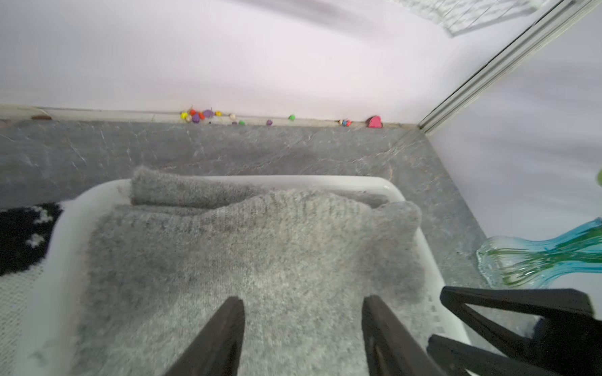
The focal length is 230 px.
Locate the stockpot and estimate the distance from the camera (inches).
No stockpot in view.
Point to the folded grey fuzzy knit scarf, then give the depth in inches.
(253, 259), 7.1 in
